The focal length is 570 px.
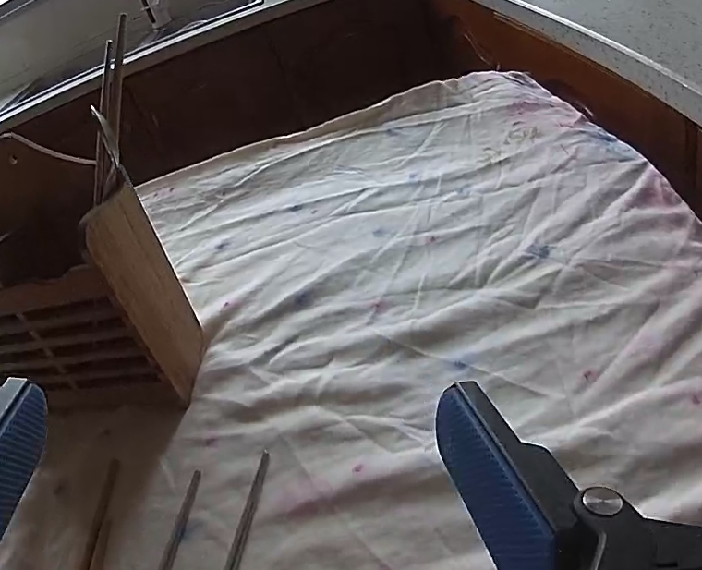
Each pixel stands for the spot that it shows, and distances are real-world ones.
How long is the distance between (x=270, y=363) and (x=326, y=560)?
146 mm

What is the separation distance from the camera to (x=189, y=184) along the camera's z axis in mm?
568

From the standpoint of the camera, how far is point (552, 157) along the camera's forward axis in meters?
0.44

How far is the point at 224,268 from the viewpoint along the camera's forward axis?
458mm

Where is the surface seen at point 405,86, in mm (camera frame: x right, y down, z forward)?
(138, -460, 1283)

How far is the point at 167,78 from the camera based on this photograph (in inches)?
47.11

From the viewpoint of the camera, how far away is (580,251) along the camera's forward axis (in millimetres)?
349

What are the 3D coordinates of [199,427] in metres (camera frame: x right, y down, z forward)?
(-0.088, 0.087, 0.329)

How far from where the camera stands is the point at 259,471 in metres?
0.29

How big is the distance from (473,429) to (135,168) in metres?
1.38

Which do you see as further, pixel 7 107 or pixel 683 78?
pixel 7 107

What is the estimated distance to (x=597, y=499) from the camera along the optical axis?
8.2 cm

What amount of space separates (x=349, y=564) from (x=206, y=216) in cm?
37.7

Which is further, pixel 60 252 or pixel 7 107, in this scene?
pixel 7 107

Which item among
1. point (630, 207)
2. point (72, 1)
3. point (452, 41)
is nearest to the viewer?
point (630, 207)

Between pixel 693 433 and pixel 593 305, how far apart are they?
105 mm

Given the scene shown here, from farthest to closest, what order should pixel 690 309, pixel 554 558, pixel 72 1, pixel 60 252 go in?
pixel 72 1, pixel 60 252, pixel 690 309, pixel 554 558

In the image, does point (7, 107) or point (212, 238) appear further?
point (7, 107)

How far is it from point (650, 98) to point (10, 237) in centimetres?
52.4

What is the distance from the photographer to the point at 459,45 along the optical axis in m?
1.03

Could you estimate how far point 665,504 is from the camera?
0.689 feet

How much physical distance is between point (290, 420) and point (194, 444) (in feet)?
0.19

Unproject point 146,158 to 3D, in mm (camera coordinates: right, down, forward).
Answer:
(-501, -312, 1316)
